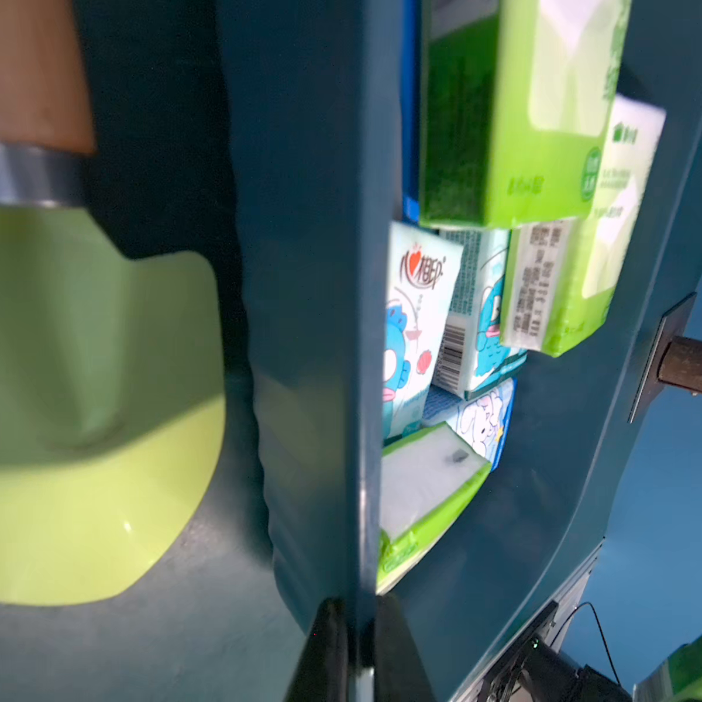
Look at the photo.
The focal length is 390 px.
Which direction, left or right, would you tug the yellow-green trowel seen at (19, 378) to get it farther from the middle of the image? left
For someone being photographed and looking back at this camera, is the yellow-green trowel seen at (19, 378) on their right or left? right
